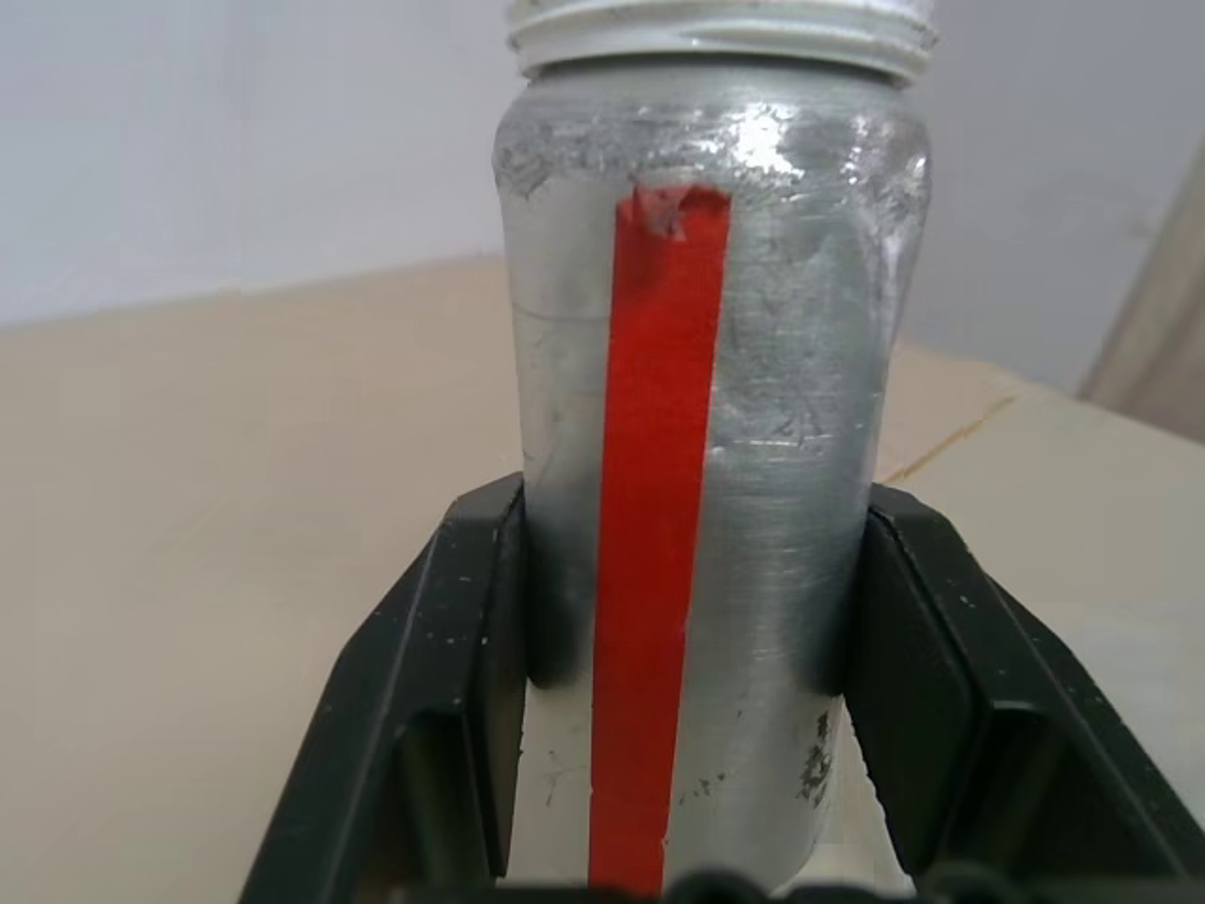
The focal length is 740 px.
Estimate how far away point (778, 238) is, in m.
0.06
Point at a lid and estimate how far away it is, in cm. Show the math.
Position in the image: (889, 36)
Endpoints: (511, 40), (934, 40)
Size in pixels = 934 − 511 = 423 px
Actual size ≈ 3.9 cm
Depth = focal length × actual size ÷ size in pixels = 740 × 3.9 ÷ 423 = 6.8 cm
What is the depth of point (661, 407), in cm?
6.6
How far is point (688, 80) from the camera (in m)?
0.06
